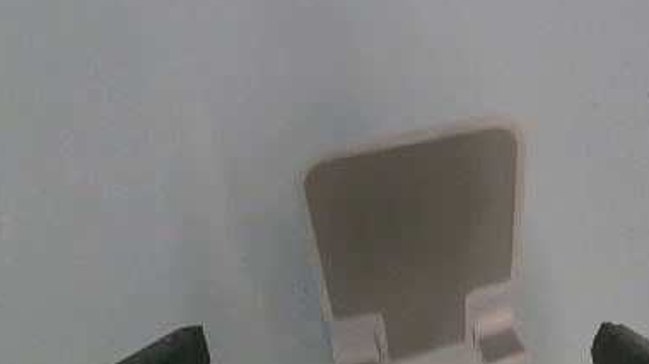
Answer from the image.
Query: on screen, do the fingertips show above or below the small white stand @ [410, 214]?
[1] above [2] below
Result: 2
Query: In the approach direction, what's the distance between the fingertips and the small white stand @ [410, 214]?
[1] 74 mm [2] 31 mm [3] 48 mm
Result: 3
